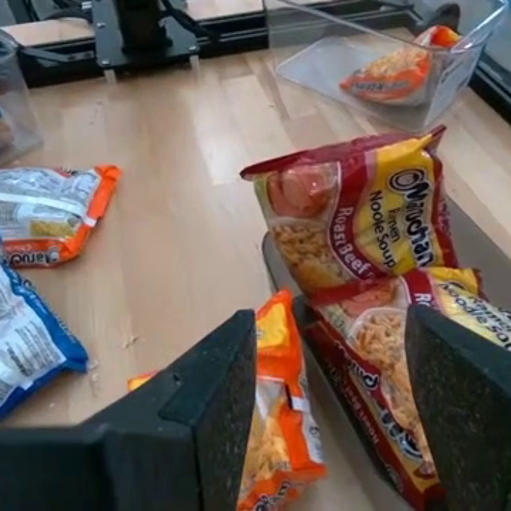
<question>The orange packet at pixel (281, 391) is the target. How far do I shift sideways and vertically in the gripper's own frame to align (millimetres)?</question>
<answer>left 13 / down 104</answer>
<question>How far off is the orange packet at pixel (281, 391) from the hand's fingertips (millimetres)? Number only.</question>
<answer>156</answer>
